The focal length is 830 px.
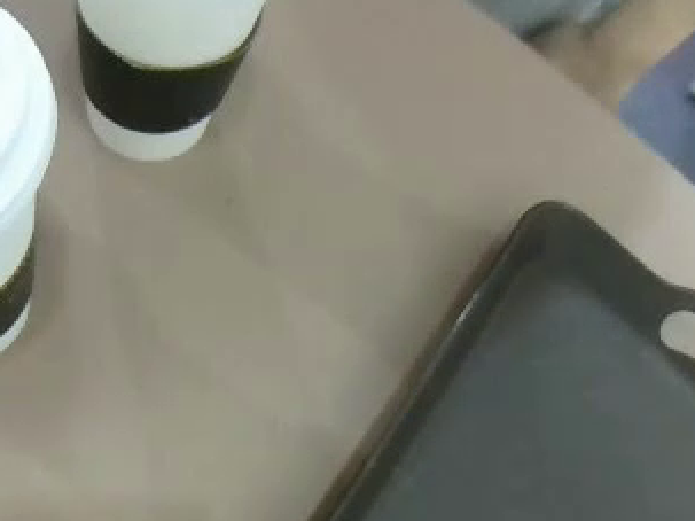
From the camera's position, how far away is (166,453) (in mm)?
344

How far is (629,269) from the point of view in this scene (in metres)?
0.43

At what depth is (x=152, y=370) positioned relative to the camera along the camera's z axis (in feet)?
1.17

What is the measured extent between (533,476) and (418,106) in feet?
0.67

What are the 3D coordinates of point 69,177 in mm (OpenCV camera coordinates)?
(-129, -41, 375)

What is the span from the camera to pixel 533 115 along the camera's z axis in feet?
1.55

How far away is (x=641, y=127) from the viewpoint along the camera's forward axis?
6.071ft

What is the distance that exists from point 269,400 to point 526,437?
0.13 metres

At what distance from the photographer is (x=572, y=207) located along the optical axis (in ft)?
1.38

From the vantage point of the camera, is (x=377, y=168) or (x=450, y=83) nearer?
(x=377, y=168)

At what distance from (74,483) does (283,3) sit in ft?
0.91

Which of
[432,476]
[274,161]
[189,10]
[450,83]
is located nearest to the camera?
[189,10]

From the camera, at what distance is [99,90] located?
0.34 meters

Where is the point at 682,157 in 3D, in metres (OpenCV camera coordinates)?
(0.792, -0.259, 1.863)

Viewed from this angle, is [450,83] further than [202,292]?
Yes

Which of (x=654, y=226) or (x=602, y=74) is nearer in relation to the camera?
(x=654, y=226)

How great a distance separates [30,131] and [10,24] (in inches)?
1.39

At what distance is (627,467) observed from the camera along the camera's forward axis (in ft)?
1.34

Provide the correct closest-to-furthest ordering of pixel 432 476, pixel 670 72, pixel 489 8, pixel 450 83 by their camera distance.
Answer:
pixel 432 476
pixel 450 83
pixel 489 8
pixel 670 72

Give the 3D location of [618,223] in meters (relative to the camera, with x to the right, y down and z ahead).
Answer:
(0.156, -0.023, 0.464)

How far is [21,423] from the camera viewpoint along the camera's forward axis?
1.083 ft

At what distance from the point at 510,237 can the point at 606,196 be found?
101 mm

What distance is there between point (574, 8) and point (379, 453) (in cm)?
38.3
